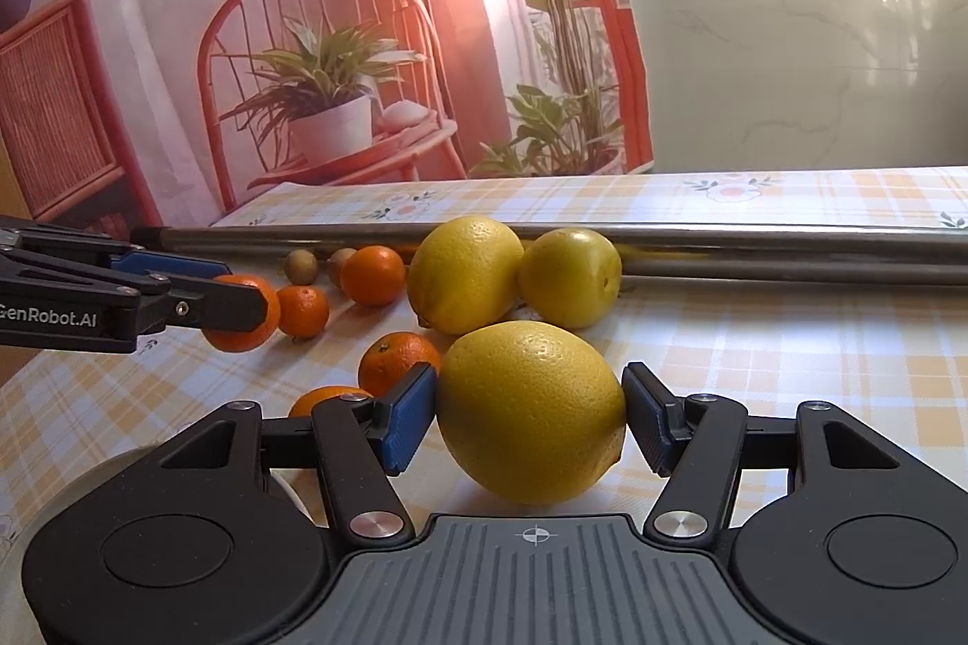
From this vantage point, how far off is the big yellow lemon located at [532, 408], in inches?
4.6 in
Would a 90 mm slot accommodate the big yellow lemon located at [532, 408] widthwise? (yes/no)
yes
